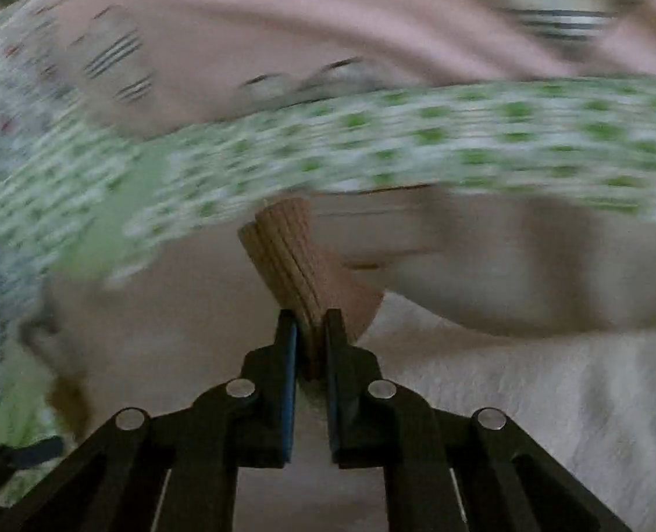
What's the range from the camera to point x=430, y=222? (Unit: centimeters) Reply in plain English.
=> Along the camera's viewing axis, point x=430, y=222 is 25.8 centimetres out.
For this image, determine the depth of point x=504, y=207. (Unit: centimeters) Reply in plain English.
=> Point x=504, y=207 sits 23.0 centimetres from the camera.
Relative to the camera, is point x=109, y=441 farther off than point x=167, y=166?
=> no
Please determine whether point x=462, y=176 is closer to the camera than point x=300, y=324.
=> no
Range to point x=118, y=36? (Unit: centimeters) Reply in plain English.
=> Point x=118, y=36 has a depth from the camera of 39.5 centimetres.
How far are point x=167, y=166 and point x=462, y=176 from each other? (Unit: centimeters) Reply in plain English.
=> The direct distance between point x=167, y=166 and point x=462, y=176 works out to 42.9 centimetres.
